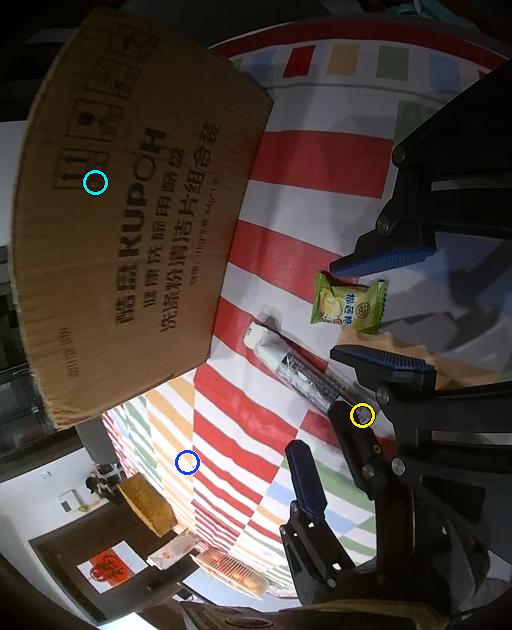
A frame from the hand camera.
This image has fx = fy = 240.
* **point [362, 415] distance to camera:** 14.1 centimetres
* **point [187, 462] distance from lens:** 30.8 centimetres
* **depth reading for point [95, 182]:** 7.0 centimetres
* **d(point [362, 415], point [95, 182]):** 19.4 centimetres
